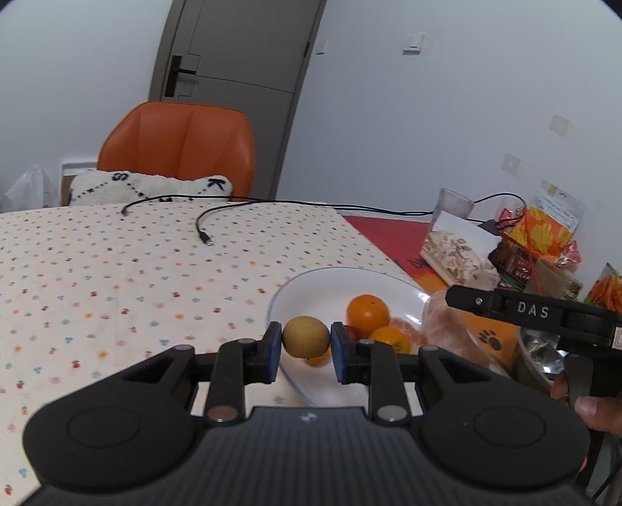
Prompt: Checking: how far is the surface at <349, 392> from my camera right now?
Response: Roughly 20.8 cm

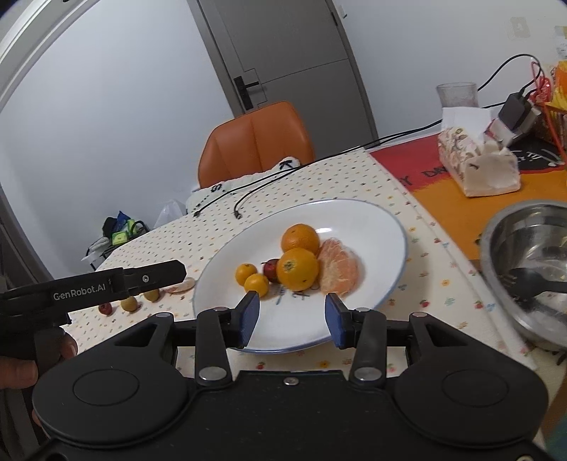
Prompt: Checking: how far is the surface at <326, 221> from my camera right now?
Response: Roughly 30.2 cm

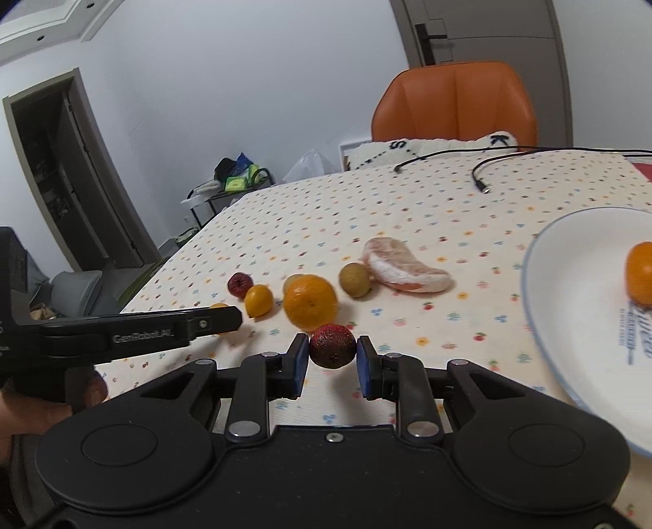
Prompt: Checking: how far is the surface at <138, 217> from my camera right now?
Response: Roughly 230.8 cm

